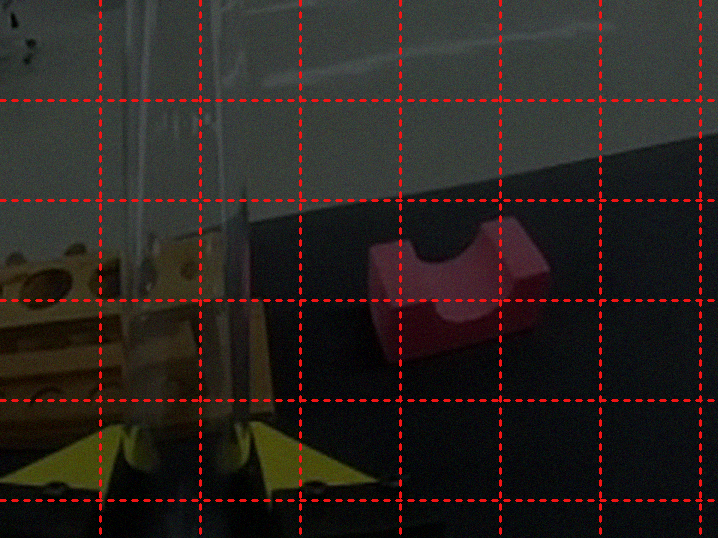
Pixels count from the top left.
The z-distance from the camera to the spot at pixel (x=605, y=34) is 2.608 metres.
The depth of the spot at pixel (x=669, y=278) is 0.305 metres.
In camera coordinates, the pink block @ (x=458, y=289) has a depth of 0.276 metres.
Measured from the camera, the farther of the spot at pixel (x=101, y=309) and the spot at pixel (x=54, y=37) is the spot at pixel (x=54, y=37).
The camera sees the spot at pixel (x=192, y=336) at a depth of 0.088 metres.
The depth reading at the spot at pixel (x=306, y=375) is 0.270 metres.
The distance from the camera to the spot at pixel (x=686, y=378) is 0.256 metres.
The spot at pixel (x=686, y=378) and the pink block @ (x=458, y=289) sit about 0.129 metres from each other.
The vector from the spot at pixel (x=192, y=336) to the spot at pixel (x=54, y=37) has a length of 3.708 metres.
